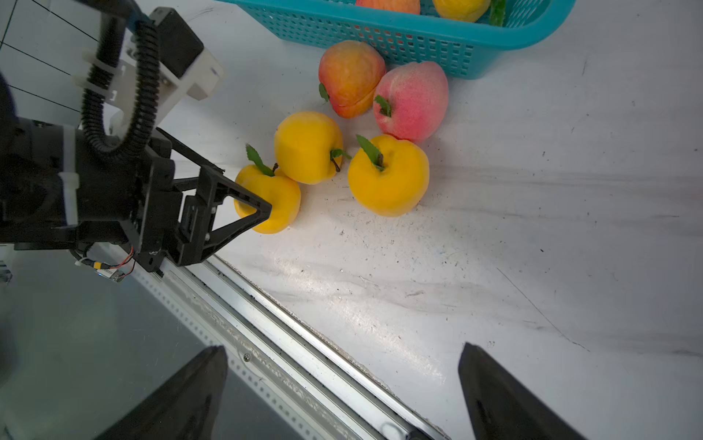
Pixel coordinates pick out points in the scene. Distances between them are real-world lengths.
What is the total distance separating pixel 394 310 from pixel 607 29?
1.105 feet

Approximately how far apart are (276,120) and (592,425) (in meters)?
0.45

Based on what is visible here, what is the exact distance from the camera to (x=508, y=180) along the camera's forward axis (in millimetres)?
255

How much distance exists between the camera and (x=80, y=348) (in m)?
0.43

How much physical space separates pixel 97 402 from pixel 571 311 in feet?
2.19

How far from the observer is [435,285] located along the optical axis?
0.27 metres

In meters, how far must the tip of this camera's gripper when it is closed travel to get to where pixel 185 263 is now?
0.14

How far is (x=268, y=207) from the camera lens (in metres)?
0.24

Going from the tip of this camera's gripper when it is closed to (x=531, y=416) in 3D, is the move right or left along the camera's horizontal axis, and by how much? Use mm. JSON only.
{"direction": "right", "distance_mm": 47}

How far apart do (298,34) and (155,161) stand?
248 mm

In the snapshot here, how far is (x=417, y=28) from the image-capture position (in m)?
0.19

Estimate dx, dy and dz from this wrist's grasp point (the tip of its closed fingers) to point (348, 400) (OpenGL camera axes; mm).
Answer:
(6, -142, -186)

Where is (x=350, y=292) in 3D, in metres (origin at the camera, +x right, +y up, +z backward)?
(0.009, -0.080, -0.293)

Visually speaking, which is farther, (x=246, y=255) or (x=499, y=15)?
(x=246, y=255)

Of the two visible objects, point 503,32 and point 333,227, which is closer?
point 503,32

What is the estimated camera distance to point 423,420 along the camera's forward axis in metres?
0.26

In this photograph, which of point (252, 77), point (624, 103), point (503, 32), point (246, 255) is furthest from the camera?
point (252, 77)

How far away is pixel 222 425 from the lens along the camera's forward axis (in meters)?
0.33

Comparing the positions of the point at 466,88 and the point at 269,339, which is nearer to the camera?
the point at 466,88

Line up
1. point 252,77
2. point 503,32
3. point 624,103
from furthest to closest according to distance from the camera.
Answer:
point 252,77 > point 624,103 > point 503,32

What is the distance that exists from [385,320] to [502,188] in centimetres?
18.2

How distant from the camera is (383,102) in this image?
9.17 inches

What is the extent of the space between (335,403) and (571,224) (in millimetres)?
303

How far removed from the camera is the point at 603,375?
0.22m

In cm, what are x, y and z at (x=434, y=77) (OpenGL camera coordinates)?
(8.4, 12.1, -22.4)

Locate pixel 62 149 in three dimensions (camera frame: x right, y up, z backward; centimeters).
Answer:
(-16.9, 4.0, -14.8)

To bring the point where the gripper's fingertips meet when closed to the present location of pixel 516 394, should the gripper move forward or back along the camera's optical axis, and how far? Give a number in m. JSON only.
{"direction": "back", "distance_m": 0.028}
